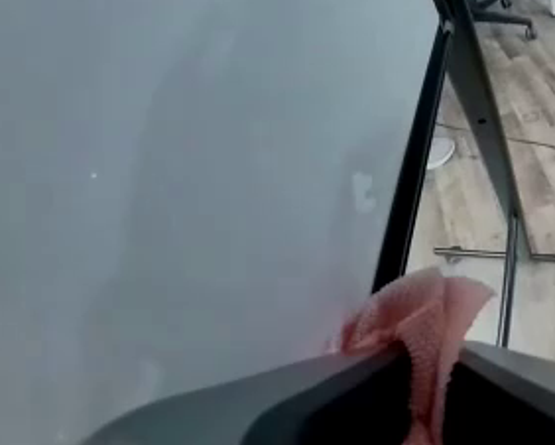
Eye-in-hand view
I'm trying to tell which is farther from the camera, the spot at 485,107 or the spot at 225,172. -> spot at 485,107
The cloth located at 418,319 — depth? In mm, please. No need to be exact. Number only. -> 90
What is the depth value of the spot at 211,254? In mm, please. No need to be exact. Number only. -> 93
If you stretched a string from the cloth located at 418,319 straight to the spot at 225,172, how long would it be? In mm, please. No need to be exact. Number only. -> 77
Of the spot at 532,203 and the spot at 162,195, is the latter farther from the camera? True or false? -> False
